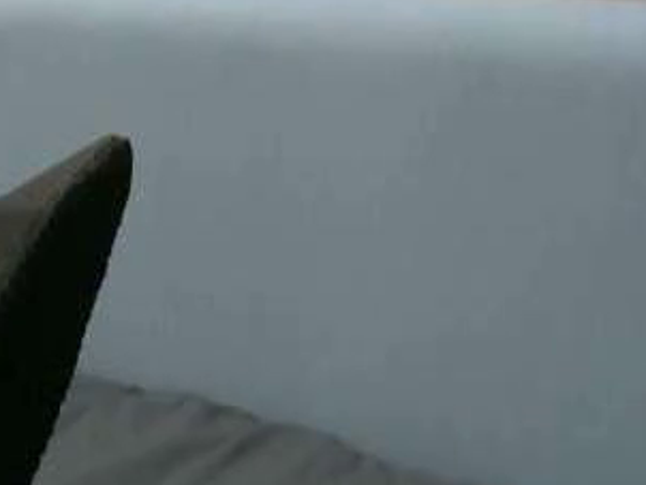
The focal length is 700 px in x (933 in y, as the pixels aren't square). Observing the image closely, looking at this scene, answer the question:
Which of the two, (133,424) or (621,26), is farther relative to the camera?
(133,424)

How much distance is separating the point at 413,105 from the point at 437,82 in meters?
0.024

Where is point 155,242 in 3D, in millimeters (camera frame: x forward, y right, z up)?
(678, -162, 1)

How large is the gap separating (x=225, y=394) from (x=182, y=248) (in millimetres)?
121

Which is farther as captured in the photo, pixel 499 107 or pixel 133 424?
pixel 133 424

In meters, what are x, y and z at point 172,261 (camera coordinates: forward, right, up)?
(0.676, -0.144, -0.013)

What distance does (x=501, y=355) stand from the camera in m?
0.585

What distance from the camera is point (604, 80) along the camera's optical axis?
0.477 meters

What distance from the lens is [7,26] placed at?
650mm

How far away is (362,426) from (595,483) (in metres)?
0.207

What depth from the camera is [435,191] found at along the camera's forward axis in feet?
1.817

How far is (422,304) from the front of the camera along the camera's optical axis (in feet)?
1.956

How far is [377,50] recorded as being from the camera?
1.738ft

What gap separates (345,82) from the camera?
0.546 meters

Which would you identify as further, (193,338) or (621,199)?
(193,338)

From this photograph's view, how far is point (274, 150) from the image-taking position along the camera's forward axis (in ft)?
1.935

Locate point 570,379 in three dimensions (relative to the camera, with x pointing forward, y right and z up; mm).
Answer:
(571, 203, -84)

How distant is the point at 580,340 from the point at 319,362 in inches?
9.15

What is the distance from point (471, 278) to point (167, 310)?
303mm

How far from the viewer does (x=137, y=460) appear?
0.668 meters

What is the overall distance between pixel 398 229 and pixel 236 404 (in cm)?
23.6
